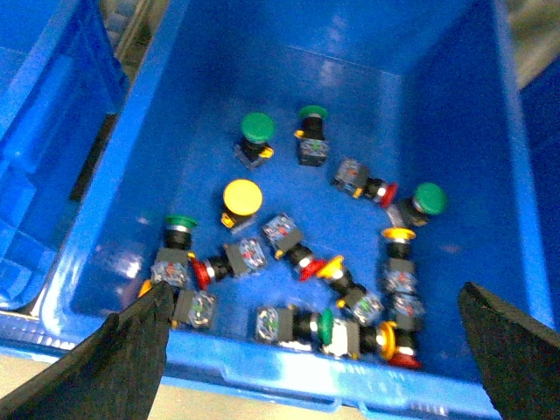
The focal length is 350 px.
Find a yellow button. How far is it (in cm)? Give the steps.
Location: (241, 192)
Edges: (223, 197), (262, 197)
Size in the image = 262 − 223 = 39 px
Physical size ≈ 3.9 cm
Depth = focal length × physical size / size in the image = 350 × 3.9 / 39 = 35.0 cm
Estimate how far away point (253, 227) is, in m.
0.40
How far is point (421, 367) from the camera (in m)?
0.34
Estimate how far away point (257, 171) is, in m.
0.44
